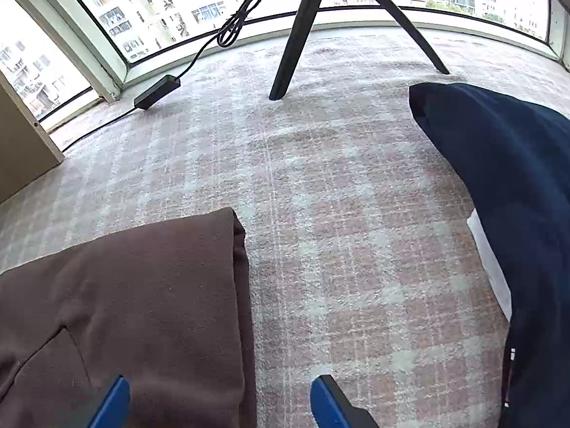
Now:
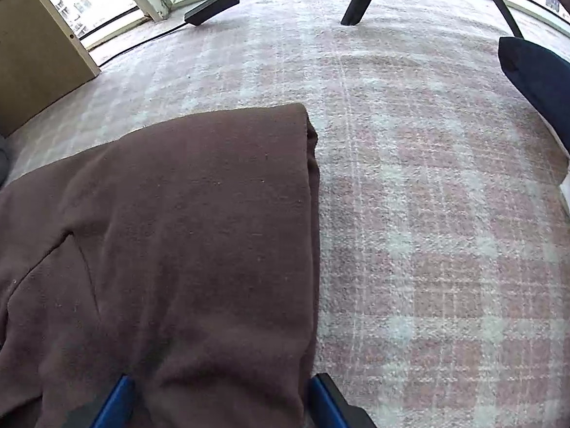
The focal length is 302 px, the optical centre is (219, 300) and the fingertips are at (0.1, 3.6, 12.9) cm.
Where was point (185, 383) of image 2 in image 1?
out of view
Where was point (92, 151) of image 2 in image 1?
[70, 251]
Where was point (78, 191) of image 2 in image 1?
[64, 289]
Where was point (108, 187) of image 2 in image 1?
[89, 287]
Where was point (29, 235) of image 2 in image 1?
[24, 323]
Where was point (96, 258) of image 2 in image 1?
[84, 343]
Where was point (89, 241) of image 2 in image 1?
[77, 331]
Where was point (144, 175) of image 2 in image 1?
[116, 278]
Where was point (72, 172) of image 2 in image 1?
[56, 270]
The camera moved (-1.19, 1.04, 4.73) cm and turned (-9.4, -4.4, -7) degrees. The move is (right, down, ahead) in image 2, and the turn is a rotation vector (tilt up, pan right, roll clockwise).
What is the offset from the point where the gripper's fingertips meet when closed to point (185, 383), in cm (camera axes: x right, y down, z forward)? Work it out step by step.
In image 1: out of view, so can't triangulate
Depth ≈ 10.6 cm
Right of the camera = (x - centre x) * depth / focal length = (185 - 219) * 10.6 / 302 = -1.2 cm
Down from the camera = (y - centre y) * depth / focal length = (383 - 300) * 10.6 / 302 = 2.9 cm
From the fingertips = (right, down, depth) - fingertips = (-1.2, 2.9, 10.6) - (0.1, 3.6, 12.9) = (-1.3, -0.7, -2.3) cm
Is that point where the fingertips would close? maybe
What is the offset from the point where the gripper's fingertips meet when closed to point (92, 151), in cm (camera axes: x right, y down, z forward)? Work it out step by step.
In image 1: (70, 251)
Lens distortion: too large to triangulate
Depth ≈ 15.7 cm
Right of the camera ≈ -7.8 cm
Down from the camera ≈ -9.2 cm
From the fingertips = (right, down, depth) - fingertips = (-7.8, -9.2, 15.7) - (0.1, 3.6, 12.9) = (-7.9, -12.8, 2.8) cm
Is that point where the fingertips would close? no
